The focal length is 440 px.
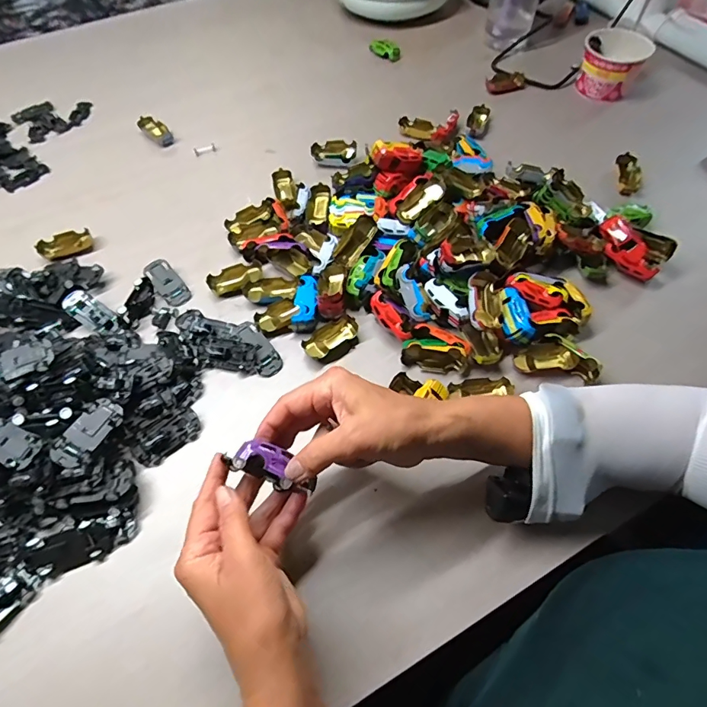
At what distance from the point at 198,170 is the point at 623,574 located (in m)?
0.694

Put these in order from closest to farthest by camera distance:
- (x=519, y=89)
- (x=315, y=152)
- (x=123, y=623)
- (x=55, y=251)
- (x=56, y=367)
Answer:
(x=123, y=623) < (x=56, y=367) < (x=55, y=251) < (x=315, y=152) < (x=519, y=89)

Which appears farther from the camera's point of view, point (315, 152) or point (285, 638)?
point (315, 152)

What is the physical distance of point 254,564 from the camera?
10.96 inches

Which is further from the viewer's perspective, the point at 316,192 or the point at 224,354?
the point at 316,192

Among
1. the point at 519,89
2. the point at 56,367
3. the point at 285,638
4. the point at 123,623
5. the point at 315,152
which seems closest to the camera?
the point at 285,638

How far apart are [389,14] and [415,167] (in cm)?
46.5

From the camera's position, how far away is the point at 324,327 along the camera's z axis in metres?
0.491

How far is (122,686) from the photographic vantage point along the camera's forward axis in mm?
342

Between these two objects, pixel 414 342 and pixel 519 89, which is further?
pixel 519 89

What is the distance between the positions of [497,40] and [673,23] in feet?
0.838

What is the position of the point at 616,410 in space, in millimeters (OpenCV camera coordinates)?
(205, 44, 344)

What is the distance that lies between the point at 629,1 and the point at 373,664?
3.331 ft

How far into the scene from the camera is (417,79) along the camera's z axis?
76.1 centimetres

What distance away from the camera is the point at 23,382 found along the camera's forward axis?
1.355ft

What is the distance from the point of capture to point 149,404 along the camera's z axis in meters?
0.422

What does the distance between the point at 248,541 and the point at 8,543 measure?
0.247 metres

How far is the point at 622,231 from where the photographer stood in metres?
0.492

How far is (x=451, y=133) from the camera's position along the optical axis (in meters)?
0.624

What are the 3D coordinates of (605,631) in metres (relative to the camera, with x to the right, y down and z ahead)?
(0.129, 0.143, 0.226)

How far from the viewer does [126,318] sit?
0.492 metres

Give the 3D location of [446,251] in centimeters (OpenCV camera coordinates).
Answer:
(9.7, -10.6, 46.1)

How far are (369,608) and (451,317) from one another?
28.4cm
